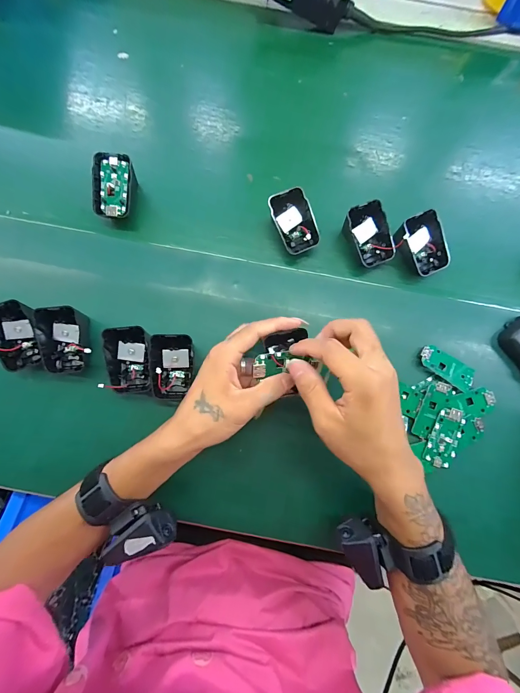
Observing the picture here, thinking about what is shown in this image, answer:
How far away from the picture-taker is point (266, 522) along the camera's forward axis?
337 millimetres

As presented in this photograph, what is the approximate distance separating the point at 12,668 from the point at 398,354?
43.1 centimetres

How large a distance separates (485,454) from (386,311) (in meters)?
0.189

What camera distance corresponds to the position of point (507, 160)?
408mm

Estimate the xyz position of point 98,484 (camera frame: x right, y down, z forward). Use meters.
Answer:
(-0.138, 0.118, 0.256)

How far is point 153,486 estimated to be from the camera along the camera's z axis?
27.9 centimetres

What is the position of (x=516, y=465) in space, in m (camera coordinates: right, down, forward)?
(0.282, 0.131, 0.329)

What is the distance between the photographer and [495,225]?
0.391 meters

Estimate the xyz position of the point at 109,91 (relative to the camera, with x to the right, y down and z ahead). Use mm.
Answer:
(-205, -349, 408)

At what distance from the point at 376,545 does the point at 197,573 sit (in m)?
0.234

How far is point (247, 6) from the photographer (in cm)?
44.6

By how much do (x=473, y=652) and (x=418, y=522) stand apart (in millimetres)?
123

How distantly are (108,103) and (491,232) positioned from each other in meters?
0.537

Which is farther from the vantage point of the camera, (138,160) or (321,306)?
(138,160)

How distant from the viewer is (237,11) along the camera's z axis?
44.8cm

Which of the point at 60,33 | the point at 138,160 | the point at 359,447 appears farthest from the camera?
the point at 60,33

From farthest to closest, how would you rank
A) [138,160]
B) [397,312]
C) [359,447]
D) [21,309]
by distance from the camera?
[138,160] → [397,312] → [21,309] → [359,447]

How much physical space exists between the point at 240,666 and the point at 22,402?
36.3 centimetres

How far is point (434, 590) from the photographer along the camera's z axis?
0.251 meters

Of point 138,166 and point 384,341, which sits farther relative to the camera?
point 138,166

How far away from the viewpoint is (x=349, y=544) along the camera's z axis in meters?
0.257

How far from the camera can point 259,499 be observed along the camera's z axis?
13.44 inches

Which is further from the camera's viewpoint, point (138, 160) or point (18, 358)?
point (138, 160)
